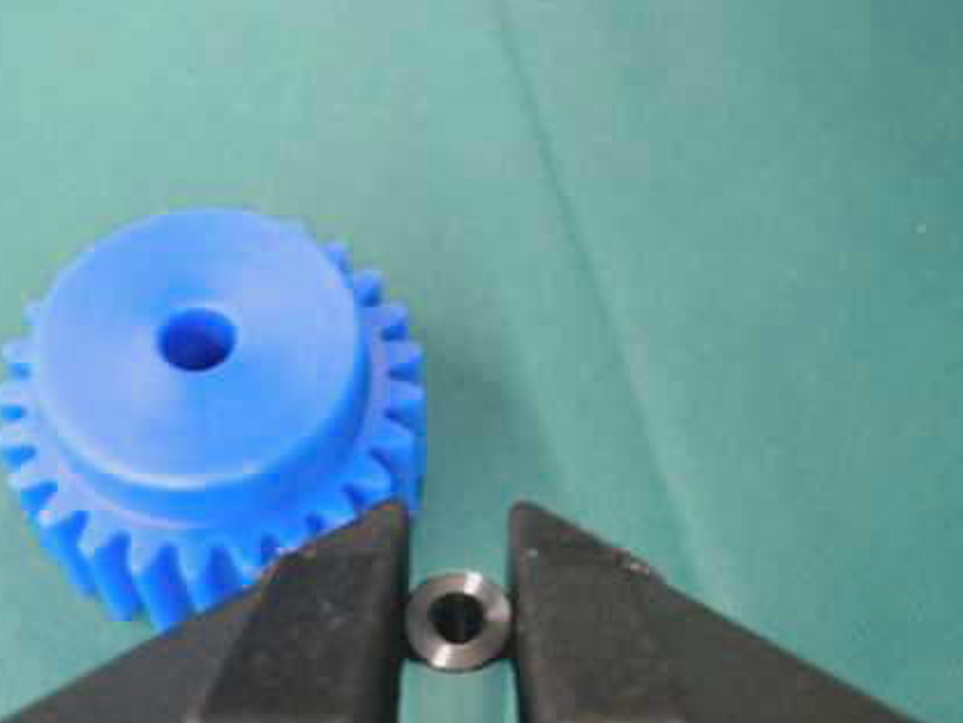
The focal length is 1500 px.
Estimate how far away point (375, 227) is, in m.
0.332
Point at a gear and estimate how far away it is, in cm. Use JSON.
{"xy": [211, 403], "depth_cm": 25.8}
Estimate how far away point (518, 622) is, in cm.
13.9
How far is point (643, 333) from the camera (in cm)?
31.8
